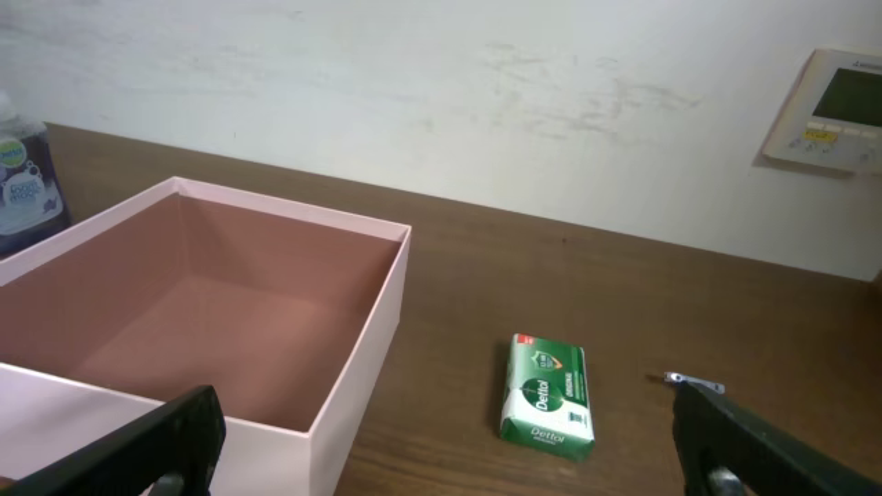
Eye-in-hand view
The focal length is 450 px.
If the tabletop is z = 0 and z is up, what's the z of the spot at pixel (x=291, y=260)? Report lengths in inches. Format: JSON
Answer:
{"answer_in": 1.6}
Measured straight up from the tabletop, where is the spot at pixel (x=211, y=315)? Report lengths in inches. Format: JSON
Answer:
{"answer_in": 0.0}
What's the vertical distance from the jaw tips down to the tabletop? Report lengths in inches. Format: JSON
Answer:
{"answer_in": 6.7}
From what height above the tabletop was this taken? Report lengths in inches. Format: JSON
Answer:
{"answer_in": 9.7}
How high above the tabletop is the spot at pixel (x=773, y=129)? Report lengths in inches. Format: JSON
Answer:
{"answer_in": 6.7}
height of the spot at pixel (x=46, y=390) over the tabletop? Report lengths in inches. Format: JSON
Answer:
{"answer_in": 3.4}
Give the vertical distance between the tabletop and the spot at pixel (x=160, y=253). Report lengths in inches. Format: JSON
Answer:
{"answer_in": 1.7}
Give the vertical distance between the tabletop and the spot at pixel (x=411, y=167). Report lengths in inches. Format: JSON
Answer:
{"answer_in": 1.4}
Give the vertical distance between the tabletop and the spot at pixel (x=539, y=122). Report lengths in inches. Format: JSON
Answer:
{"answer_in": 5.0}
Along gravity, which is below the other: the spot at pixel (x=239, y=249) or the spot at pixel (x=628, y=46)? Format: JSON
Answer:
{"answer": "spot at pixel (x=239, y=249)"}
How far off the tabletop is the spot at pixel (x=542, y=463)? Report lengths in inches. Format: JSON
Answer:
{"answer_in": 0.0}
